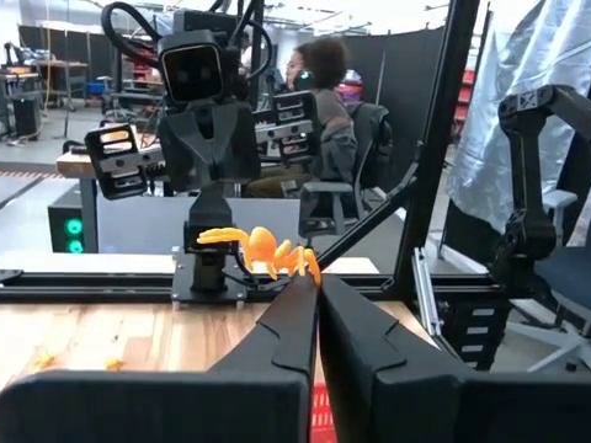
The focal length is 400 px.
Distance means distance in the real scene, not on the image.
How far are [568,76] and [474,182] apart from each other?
35.17 inches

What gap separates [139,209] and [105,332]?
104.3 centimetres

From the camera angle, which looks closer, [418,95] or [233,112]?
[233,112]

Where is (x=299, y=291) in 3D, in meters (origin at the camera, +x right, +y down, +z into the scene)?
(0.001, 0.016, 0.090)

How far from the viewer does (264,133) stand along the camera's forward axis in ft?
1.086

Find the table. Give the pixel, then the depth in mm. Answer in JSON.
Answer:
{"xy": [145, 339], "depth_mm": 579}

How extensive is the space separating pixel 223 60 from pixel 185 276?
1.574ft

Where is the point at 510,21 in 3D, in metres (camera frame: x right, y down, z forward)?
(1.323, -1.234, 2.485)

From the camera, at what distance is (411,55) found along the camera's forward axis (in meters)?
3.652

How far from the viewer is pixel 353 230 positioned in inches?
27.54

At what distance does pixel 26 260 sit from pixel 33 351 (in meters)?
0.265

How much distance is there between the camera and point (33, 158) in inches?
180.10

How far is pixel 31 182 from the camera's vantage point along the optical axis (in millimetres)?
3855

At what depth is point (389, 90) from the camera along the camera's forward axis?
396.2 cm

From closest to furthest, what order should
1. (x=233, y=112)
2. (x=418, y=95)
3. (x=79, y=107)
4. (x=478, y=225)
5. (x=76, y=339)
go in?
(x=233, y=112), (x=76, y=339), (x=478, y=225), (x=418, y=95), (x=79, y=107)

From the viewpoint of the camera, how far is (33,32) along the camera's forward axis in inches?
181.45

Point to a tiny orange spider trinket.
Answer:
(255, 251)

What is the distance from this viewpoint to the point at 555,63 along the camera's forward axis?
6.947 feet

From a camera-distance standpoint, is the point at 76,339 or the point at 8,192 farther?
the point at 8,192
